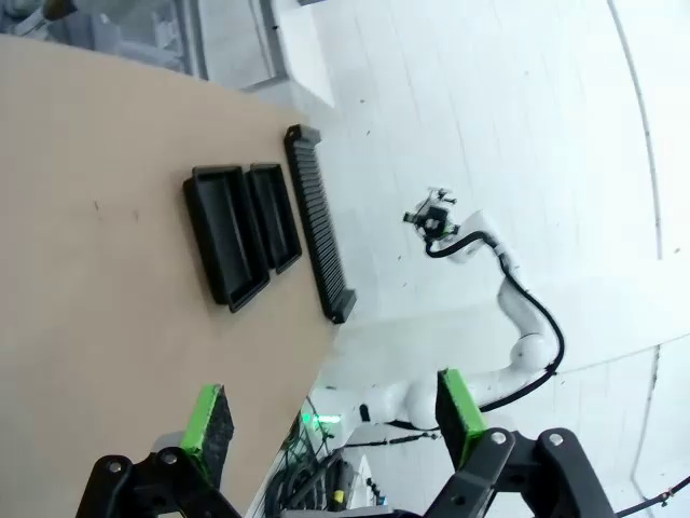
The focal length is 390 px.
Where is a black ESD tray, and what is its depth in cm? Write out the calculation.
Pixel: (217, 193)
Endpoints: (209, 167), (245, 304)
Apparent size = √((245 - 209)² + (304 - 167)²) = 142 px
True size ≈ 18.9 cm
Distance = focal length × true size / apparent size = 390 × 18.9 / 142 = 51.9 cm
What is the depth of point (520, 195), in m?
1.918
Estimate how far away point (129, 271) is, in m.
0.348
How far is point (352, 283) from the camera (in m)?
2.165
